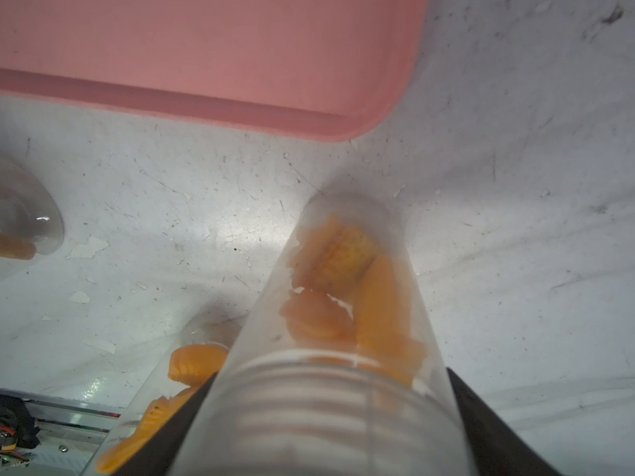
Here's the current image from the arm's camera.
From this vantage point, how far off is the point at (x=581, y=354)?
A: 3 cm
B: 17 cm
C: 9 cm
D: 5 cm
B

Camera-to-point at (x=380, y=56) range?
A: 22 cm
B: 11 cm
B

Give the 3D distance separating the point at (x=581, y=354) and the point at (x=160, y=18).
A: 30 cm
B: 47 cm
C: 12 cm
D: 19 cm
A

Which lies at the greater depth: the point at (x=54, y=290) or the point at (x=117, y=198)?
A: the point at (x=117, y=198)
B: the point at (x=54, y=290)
B

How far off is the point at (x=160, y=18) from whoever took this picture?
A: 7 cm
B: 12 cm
B

